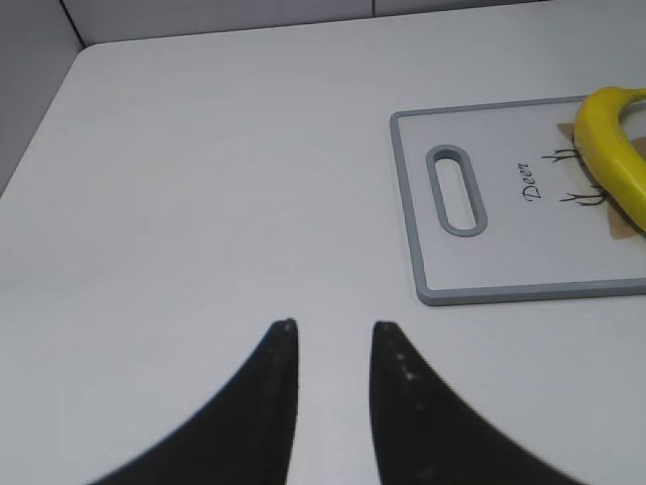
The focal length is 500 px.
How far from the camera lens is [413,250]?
40.3 centimetres

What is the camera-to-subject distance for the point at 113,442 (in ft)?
1.08

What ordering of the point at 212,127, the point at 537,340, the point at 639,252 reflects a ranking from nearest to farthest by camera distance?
the point at 537,340 < the point at 639,252 < the point at 212,127

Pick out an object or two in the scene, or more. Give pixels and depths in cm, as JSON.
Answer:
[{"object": "cutting board", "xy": [434, 254], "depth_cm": 39.8}, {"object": "plastic banana", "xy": [618, 141], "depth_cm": 41.3}]

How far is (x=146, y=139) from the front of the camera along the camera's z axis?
524 mm

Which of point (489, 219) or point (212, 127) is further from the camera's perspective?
point (212, 127)

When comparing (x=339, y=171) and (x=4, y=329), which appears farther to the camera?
(x=339, y=171)

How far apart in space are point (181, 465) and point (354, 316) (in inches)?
12.38

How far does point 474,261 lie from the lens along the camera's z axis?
0.39 metres

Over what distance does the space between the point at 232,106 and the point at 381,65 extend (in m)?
0.18

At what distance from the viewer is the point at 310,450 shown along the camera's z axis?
31.7 cm

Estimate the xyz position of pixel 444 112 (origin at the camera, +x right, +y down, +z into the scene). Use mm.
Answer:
(124, -115, 509)

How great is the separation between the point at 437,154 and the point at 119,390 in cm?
33.4

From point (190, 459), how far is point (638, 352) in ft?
1.19

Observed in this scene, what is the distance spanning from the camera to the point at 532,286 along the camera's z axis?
373 millimetres

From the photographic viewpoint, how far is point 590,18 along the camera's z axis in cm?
60.2

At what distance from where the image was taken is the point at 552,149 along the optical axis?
46.3cm

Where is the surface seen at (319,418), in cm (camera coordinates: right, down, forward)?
(-0.2, 12.7, 32.9)
